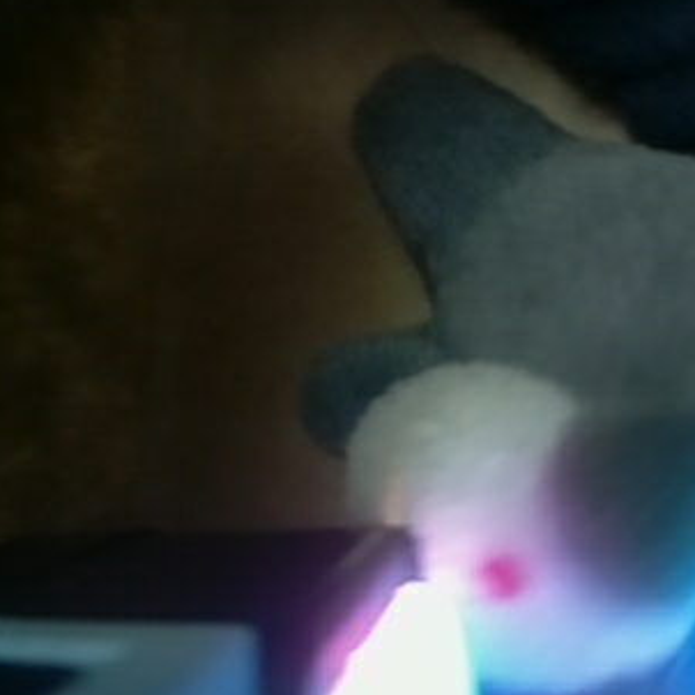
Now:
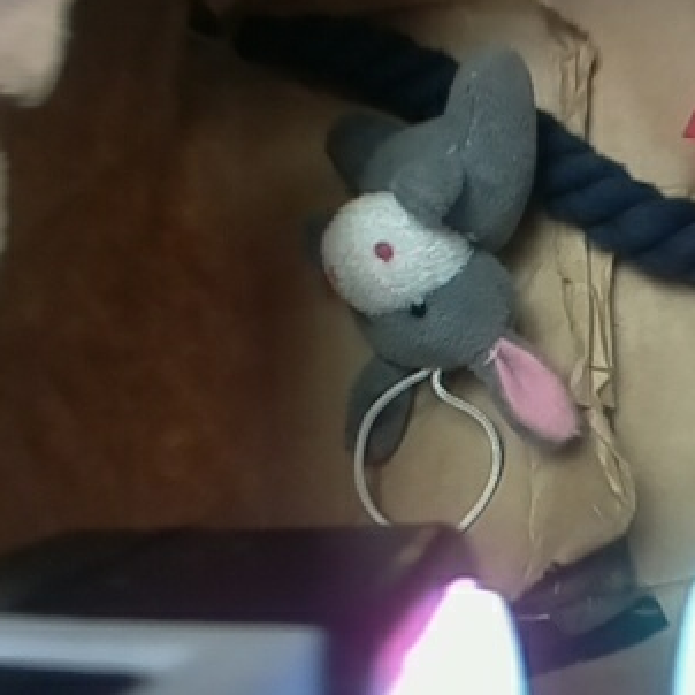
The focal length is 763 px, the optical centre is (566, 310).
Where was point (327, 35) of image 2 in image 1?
out of view
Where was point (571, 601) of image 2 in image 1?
out of view
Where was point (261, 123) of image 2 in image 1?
[272, 1]
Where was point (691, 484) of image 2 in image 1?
out of view
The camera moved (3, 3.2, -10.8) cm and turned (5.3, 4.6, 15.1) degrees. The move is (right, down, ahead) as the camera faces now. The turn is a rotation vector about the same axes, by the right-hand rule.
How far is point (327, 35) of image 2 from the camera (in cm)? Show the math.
Match in image 1: out of view, so can't triangulate
Estimated depth: about 19.6 cm
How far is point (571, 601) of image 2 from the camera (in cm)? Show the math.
Match in image 1: out of view, so can't triangulate
Estimated depth: about 16.7 cm
